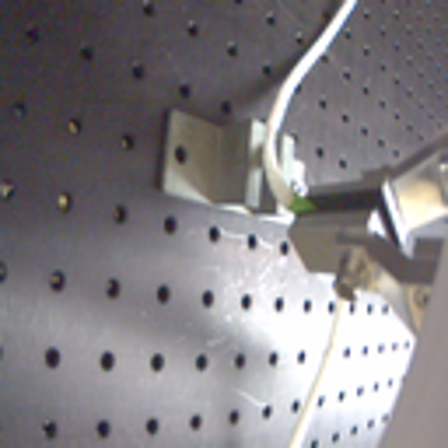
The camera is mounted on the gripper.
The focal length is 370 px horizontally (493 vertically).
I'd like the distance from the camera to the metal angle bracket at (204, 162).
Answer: Close to 17.7 cm.
